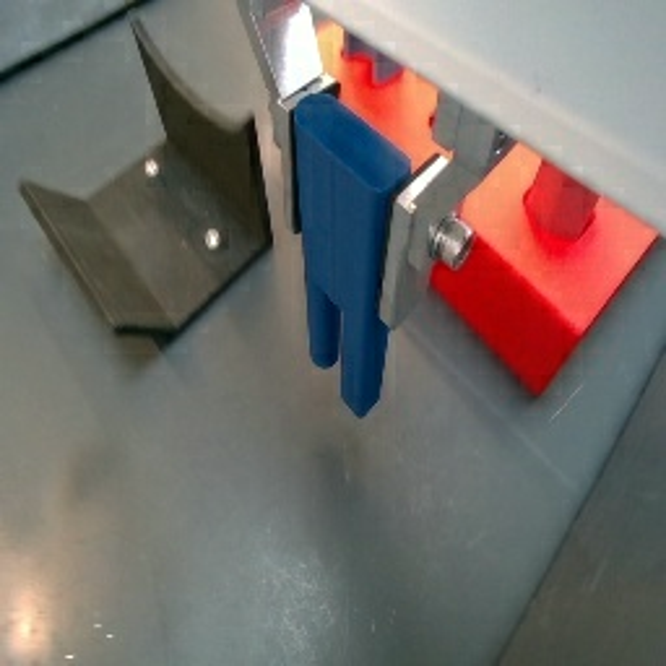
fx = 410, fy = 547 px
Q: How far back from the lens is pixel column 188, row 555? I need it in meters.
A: It's roughly 0.195 meters from the lens.
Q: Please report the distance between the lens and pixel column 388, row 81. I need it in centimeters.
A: About 26.2 centimeters from the camera.
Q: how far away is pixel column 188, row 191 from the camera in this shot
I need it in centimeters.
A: I'd estimate 28.8 centimeters.
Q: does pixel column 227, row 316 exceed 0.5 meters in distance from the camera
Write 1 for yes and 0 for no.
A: 0
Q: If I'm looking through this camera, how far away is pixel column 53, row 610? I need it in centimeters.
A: Its depth is about 18.7 centimeters.
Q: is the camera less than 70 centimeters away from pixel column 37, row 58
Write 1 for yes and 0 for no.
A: 1
